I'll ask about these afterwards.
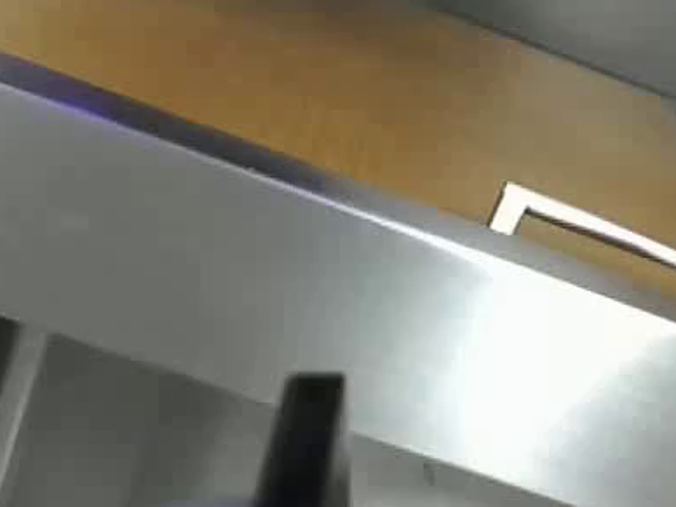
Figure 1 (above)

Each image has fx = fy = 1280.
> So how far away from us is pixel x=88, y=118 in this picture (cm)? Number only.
39.4
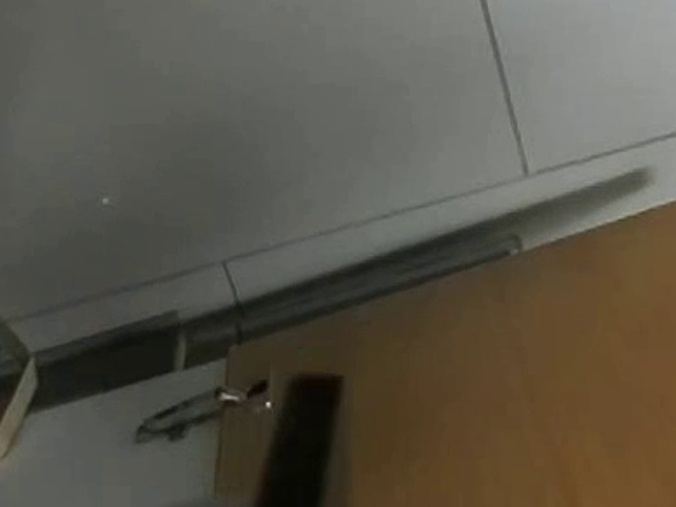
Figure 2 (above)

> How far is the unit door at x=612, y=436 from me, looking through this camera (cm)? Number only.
82.4
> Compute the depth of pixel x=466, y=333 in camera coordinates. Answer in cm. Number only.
101.0
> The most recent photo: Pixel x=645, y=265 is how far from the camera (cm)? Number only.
101.6
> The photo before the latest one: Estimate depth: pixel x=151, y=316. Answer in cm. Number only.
41.3
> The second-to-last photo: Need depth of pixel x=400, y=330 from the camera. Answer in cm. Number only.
41.2
